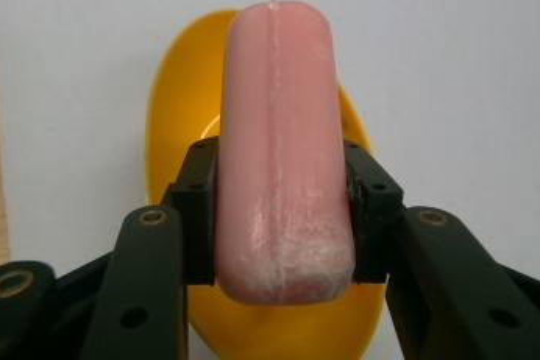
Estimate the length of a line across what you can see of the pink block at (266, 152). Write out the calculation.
True span: about 3.2 cm
Opposite edges: (220, 152), (342, 152)
Span in pixels = 342 - 220 = 122 px
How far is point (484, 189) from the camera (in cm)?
16.9
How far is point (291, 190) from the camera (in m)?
0.082
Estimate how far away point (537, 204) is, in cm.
16.8
